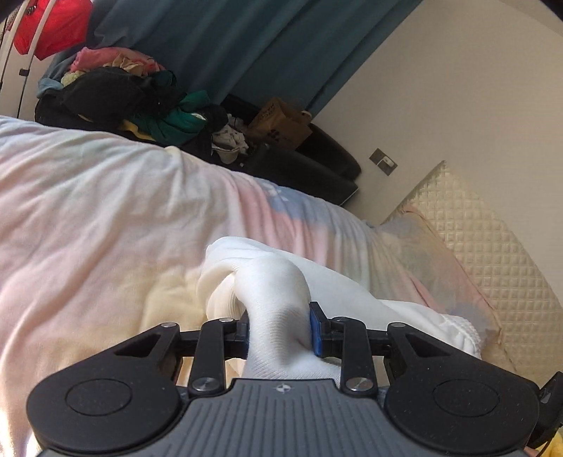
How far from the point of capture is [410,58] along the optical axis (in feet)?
3.915

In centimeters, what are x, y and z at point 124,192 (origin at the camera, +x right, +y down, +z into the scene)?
(-20.8, -6.7, 29.0)

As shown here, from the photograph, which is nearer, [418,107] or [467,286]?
[467,286]

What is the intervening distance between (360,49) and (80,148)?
69.75 inches

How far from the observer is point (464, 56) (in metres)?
0.944

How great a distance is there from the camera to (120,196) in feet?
0.924

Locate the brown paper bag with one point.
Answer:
[282,123]

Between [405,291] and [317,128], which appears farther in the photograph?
[317,128]

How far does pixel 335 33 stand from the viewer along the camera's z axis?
120.3 centimetres

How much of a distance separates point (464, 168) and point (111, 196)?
1.352 m

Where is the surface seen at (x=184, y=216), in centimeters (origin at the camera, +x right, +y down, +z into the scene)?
(-14.0, -3.9, 34.6)

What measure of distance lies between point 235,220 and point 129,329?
25.0 cm

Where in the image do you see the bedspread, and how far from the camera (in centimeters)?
[106,218], 24.9 centimeters

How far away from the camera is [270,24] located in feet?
3.345

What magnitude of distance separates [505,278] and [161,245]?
46.12 inches

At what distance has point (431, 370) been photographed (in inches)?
2.37

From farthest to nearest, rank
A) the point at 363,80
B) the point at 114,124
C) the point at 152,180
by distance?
1. the point at 363,80
2. the point at 114,124
3. the point at 152,180

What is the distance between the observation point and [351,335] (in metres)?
0.090

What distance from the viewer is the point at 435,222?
1.040 m
